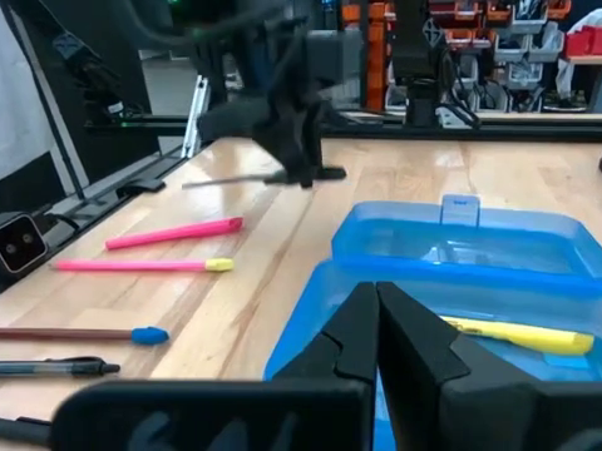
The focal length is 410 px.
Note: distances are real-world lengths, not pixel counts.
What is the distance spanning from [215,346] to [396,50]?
0.508 metres

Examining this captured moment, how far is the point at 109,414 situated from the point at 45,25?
2.696 ft

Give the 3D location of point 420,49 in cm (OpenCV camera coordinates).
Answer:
(17.5, -25.6, 57.9)

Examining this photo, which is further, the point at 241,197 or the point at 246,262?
the point at 241,197

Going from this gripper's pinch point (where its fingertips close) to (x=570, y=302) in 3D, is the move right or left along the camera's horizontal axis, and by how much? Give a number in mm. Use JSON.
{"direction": "right", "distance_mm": 165}

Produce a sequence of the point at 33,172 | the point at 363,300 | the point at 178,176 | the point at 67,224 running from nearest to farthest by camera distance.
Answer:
the point at 363,300 → the point at 67,224 → the point at 178,176 → the point at 33,172

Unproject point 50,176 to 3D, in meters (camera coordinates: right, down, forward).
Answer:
(-1.369, -0.272, 2.345)

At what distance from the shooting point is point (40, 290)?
36.5cm

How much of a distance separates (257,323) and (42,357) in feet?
0.484

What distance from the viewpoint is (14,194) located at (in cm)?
214.2

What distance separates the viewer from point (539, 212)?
0.375 metres

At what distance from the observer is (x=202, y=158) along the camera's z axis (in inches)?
25.07

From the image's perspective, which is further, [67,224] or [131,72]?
[131,72]

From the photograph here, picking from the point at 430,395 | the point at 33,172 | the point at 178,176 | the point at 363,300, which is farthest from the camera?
the point at 33,172

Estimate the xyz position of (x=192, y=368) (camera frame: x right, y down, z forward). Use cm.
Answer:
(-7.0, 9.4, 27.2)

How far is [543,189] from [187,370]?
42.5 centimetres

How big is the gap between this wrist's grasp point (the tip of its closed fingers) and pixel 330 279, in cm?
19.7

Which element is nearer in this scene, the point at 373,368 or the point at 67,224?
the point at 373,368

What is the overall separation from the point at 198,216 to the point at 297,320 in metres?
0.234

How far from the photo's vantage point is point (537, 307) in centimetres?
27.0

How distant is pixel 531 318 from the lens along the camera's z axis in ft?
0.879

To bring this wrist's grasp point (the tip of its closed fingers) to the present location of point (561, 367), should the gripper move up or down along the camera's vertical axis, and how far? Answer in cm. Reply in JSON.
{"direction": "down", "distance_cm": 7.0}

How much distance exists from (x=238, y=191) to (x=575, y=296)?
38.2 centimetres

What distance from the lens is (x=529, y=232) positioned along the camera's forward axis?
0.361 meters

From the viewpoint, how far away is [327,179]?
1.561ft

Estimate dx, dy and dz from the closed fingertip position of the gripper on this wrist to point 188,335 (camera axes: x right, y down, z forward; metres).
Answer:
(-0.100, 0.060, 0.193)

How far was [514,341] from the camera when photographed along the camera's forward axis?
0.256m
